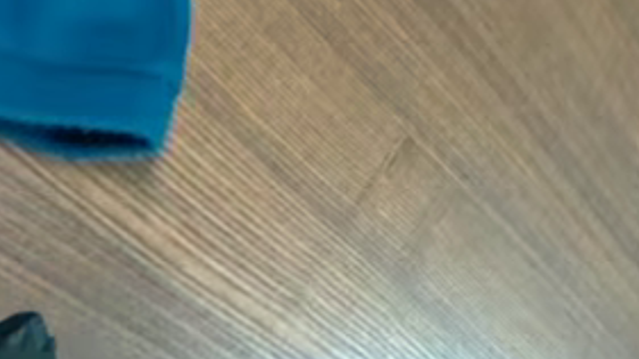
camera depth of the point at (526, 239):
34.7cm.
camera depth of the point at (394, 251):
30.1cm.
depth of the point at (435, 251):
31.3cm.
